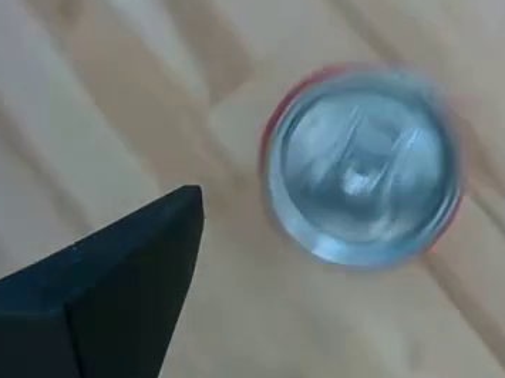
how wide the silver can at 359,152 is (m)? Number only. 0.05
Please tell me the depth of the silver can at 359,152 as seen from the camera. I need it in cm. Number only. 13
